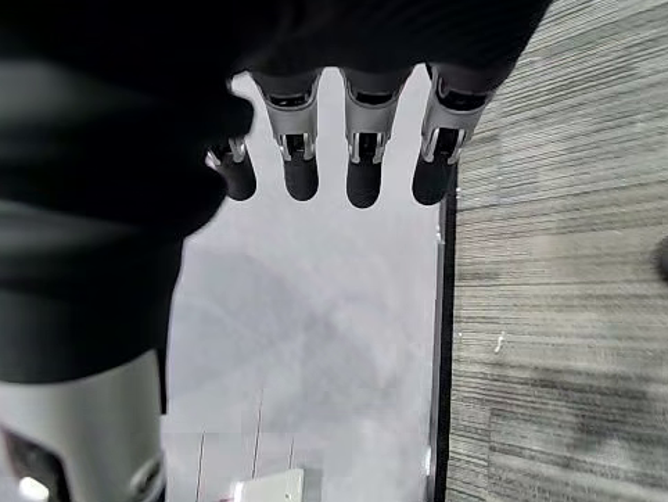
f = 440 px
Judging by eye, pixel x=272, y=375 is 427 millimetres from the camera.
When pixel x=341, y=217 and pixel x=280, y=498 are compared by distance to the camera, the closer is pixel x=280, y=498.
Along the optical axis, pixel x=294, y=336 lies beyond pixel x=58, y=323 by 387 millimetres.
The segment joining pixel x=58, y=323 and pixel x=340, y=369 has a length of 456 millimetres.
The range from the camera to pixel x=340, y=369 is 500 millimetres.
